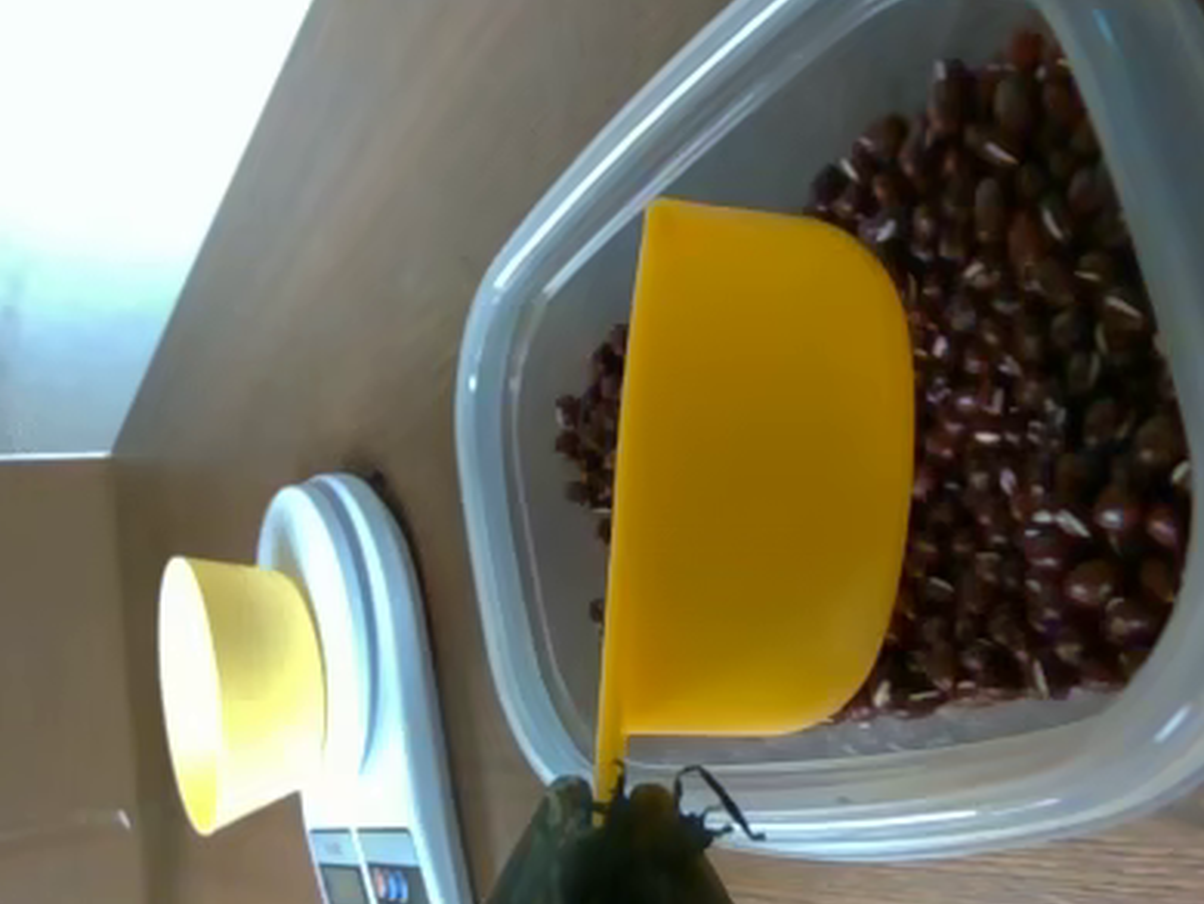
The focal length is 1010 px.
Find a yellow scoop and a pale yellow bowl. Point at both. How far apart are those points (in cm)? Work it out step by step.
Yellow scoop: pixel (764, 436), depth: about 9.6 cm
Pale yellow bowl: pixel (236, 621), depth: about 40.4 cm
Difference in the image plane: about 18.1 cm
Depth difference = 40.4 - 9.6 = 30.8 cm
Total distance = sqrt(difference in the image plane^2 + depth difference^2) = sqrt(18.1^2 + 30.8^2) = 35.7 cm
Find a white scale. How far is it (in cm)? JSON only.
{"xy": [378, 816], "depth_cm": 41.9}
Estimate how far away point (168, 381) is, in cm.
86.6
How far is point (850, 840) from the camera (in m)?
0.136
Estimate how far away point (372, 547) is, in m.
0.419
